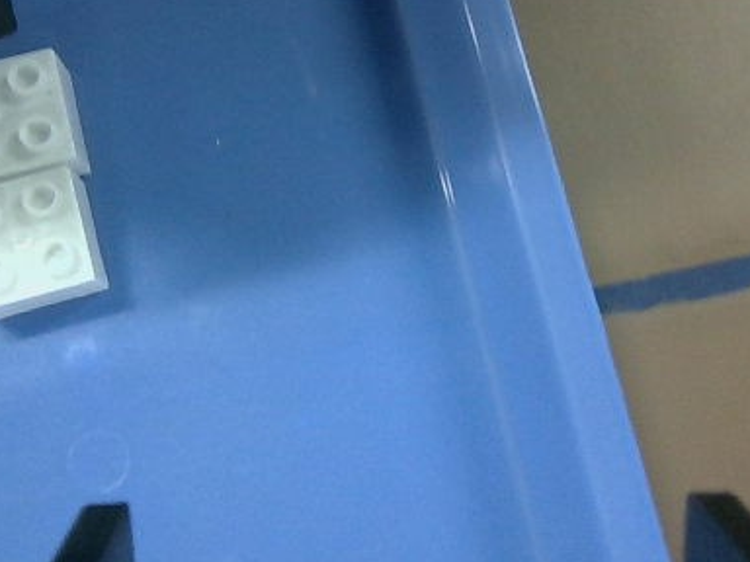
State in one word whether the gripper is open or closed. Open
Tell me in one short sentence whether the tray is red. No, the tray is blue.
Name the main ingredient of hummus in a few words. Chickpeas
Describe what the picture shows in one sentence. Two white toy bricks with round studs sit at the left side of a blue plastic tray, which rests on a brownish surface marked with a dark blue stripe.
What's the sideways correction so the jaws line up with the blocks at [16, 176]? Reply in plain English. I'd say 10 cm left.
